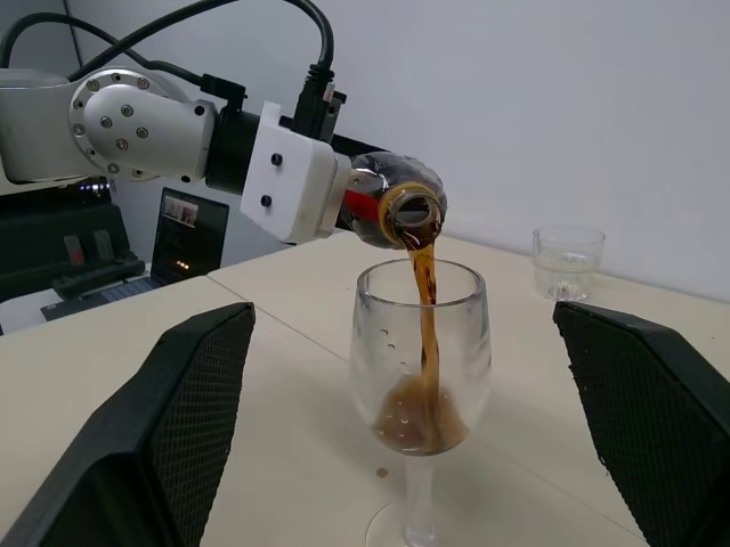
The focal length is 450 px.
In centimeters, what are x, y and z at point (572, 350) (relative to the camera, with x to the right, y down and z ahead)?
(4.5, 1.7, 9.6)

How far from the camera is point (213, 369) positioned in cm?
7.6

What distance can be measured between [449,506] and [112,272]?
1002 mm

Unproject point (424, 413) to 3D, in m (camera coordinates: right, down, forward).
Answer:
(0.028, 0.062, 0.196)

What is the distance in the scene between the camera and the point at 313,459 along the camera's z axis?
0.33 m

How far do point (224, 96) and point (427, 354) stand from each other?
0.17 m

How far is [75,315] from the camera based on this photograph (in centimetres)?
58.6

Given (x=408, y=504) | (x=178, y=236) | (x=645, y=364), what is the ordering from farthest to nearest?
(x=178, y=236)
(x=408, y=504)
(x=645, y=364)

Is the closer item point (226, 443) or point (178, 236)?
point (226, 443)

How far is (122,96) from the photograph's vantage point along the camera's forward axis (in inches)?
8.27

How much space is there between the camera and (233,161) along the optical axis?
0.778ft

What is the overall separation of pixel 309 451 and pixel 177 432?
0.983ft

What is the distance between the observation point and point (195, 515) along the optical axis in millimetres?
68

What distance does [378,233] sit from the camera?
223mm

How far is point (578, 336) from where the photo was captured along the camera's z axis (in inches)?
3.64

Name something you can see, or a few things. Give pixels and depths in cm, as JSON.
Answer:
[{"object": "bottle", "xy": [390, 205], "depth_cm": 21.0}]

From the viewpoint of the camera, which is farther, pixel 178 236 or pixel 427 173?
pixel 178 236

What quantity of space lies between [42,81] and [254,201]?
11.6cm
